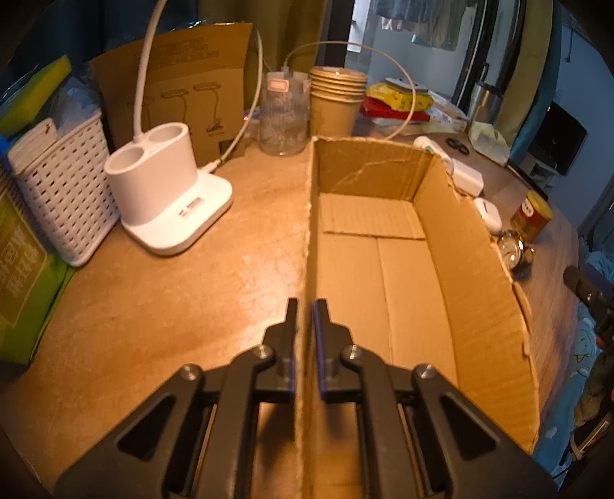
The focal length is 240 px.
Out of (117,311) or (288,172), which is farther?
(288,172)

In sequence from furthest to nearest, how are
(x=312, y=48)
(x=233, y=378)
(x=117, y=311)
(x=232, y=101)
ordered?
(x=312, y=48) → (x=232, y=101) → (x=117, y=311) → (x=233, y=378)

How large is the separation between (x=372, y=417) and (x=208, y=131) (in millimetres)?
286

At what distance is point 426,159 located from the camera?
198 millimetres

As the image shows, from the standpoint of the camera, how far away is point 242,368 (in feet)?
0.22

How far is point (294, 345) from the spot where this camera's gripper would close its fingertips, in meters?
0.04

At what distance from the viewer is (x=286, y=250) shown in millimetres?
194

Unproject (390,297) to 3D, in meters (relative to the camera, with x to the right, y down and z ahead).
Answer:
(0.066, 0.038, 0.171)

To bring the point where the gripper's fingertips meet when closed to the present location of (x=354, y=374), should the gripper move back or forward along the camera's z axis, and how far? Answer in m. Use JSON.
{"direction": "back", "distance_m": 0.058}

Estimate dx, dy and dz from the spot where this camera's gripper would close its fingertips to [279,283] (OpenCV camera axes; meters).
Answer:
(-0.019, -0.008, 0.044)

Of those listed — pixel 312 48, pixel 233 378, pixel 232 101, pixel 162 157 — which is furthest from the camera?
pixel 312 48

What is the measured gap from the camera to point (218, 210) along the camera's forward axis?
202 mm

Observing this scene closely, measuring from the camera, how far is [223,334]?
0.474 ft

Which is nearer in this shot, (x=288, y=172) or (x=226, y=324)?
(x=226, y=324)

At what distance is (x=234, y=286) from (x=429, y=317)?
0.500ft

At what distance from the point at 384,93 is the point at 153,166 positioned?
42.0cm

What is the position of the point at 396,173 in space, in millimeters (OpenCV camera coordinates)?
(92, -75, 216)

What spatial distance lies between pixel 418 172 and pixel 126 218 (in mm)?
287

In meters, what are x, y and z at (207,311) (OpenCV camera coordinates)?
(-0.069, 0.045, 0.153)

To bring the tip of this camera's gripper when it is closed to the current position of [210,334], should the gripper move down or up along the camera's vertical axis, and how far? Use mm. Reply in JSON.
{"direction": "down", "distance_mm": 24}

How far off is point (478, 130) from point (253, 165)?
507 mm

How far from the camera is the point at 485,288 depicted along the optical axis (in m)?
0.12

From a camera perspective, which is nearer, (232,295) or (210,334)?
(210,334)

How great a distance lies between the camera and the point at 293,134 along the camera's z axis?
0.27 meters

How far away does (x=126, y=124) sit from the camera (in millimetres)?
169

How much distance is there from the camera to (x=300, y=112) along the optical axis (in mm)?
243

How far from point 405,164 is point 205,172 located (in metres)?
0.21
